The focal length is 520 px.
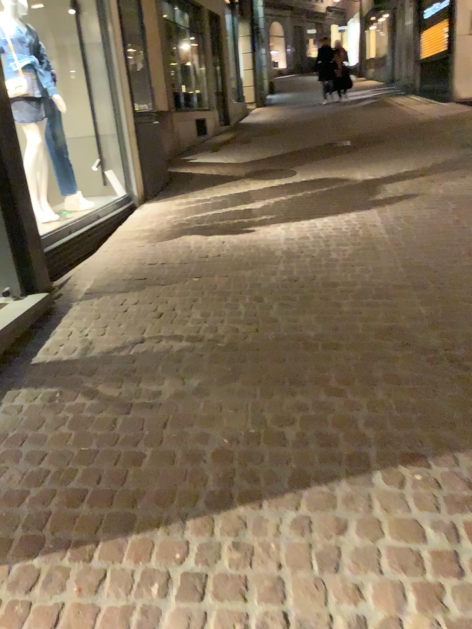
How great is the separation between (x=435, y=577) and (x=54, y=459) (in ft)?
4.61

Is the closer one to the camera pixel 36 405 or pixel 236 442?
pixel 236 442

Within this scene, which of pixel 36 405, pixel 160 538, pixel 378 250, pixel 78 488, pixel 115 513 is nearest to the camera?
pixel 160 538

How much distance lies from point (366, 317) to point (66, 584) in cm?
204

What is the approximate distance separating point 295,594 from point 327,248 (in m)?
3.04

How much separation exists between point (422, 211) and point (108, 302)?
2958 mm

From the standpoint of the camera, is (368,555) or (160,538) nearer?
(368,555)

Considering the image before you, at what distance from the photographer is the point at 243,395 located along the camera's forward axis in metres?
2.34

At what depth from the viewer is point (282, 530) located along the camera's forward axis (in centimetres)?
164

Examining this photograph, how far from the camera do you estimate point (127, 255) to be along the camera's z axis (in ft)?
14.3

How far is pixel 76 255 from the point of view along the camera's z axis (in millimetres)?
4418

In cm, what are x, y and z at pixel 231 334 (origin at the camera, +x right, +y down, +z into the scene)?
(-2, 15, 291)

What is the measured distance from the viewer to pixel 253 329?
294 centimetres

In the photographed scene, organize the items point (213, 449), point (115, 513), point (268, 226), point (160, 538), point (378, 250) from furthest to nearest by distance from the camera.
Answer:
point (268, 226)
point (378, 250)
point (213, 449)
point (115, 513)
point (160, 538)

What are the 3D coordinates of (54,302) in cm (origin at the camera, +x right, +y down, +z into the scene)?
(-123, -4, 357)

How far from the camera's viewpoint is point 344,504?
1717 millimetres

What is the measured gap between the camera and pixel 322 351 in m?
2.65

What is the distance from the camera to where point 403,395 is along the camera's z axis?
2242 mm

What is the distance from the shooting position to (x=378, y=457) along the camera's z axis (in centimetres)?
190

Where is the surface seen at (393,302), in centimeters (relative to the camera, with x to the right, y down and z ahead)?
(94, -3, 311)

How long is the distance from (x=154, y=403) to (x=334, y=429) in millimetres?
806

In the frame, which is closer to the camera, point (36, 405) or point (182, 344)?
point (36, 405)

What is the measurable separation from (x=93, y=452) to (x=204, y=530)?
0.63m
